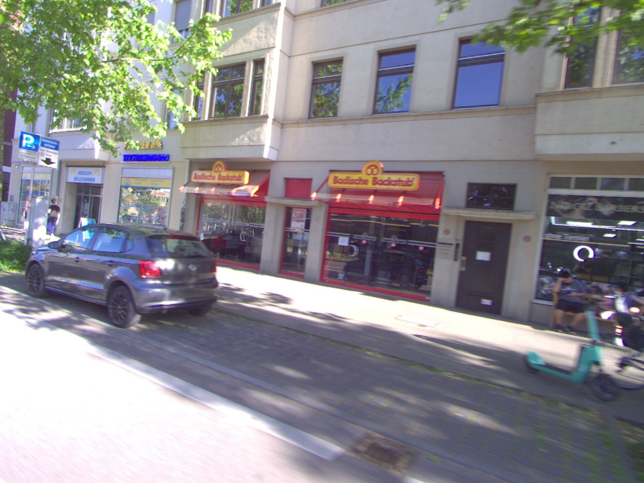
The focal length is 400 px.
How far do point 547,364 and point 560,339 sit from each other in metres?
2.17

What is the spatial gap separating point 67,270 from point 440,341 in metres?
6.26

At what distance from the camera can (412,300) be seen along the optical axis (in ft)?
35.4

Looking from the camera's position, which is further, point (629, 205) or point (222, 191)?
point (222, 191)

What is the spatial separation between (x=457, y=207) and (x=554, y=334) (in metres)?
3.56

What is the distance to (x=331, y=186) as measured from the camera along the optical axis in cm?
1140

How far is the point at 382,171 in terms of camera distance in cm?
1066

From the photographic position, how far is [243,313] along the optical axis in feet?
24.2

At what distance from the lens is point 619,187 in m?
8.90

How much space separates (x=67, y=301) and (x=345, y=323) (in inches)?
198

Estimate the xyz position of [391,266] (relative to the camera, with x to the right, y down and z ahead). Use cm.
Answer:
(272, 94, 1578)

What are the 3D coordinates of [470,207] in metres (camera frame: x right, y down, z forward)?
(4.33, -0.95, 11.78)

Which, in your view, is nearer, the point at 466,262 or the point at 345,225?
the point at 466,262

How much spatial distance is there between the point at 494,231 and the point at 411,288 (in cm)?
491

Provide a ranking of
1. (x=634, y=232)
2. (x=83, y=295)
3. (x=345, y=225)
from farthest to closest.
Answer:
(x=345, y=225) > (x=634, y=232) > (x=83, y=295)

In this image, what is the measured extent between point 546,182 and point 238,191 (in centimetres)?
907

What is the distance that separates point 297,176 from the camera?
42.2ft

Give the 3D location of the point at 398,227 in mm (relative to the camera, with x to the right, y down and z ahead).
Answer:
(3554, -615, 18660)

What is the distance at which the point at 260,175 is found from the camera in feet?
45.0

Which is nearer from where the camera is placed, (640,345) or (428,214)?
(640,345)

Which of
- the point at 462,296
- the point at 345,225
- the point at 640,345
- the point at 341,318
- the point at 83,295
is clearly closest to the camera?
the point at 640,345

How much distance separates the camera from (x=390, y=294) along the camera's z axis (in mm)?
11272

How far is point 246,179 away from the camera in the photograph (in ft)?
43.0
